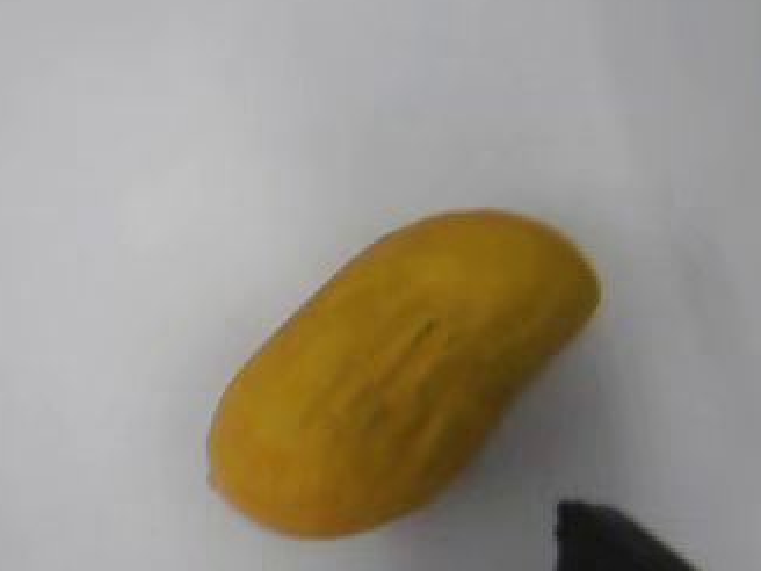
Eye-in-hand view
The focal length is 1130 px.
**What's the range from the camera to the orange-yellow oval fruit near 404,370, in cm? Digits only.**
28.3

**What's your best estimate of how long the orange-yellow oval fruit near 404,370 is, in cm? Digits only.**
10.6

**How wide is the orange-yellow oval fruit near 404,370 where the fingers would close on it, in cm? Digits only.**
5.7

